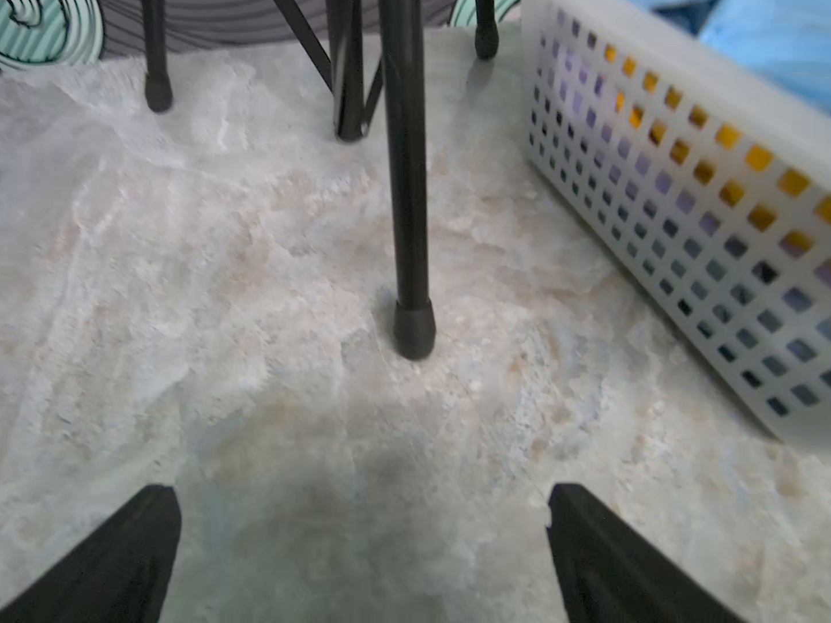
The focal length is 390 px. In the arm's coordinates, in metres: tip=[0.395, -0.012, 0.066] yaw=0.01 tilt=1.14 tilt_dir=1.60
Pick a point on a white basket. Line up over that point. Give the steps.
White basket: pixel (654, 212)
Going straight down, the gripper lands at: (371, 530)
Error right in the picture ~ 0.118 m
Error up in the picture ~ 0.096 m
Picture right, in the arm's axes = (cos(yaw), sin(yaw)) = (cos(0.01), sin(0.01)) = (1.000, 0.010)
Picture up, in the arm's axes = (-sin(yaw), cos(yaw)) = (-0.010, 1.000)
Move = error right * picture right + error up * picture up = 0.118 * (1.000, 0.010) + 0.096 * (-0.010, 1.000) = (0.117, 0.097) m
Target = tip + move = (0.395, -0.012) + (0.117, 0.097) = (0.512, 0.085) m
Distance to move = sqrt(0.117**2 + 0.097**2) = 0.152 m
Lined up to begin with (within 0.02 m)? 0.152 >= 0.02, so no
